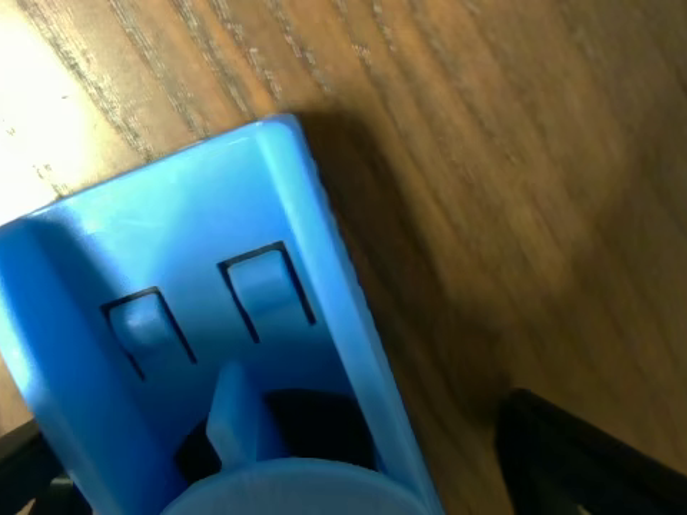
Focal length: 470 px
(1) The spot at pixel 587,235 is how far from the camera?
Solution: The camera is 3.5 inches from the spot at pixel 587,235.
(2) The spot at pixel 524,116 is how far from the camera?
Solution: The camera is 3.2 inches from the spot at pixel 524,116.
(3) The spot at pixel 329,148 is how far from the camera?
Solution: The camera is 3.1 inches from the spot at pixel 329,148.
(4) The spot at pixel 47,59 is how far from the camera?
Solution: The camera is 2.7 inches from the spot at pixel 47,59.
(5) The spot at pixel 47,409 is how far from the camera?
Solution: The camera is 2.5 inches from the spot at pixel 47,409.
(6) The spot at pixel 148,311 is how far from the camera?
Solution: The camera is 3.0 inches from the spot at pixel 148,311.
